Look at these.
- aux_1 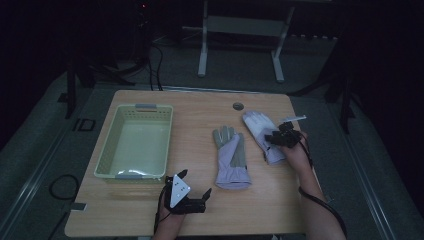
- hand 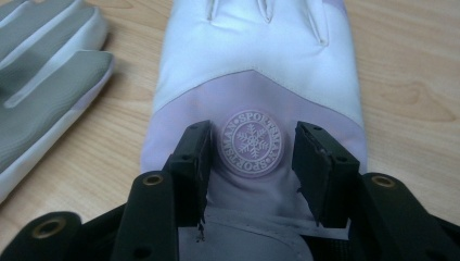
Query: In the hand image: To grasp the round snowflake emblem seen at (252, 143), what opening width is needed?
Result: 2.5 centimeters.
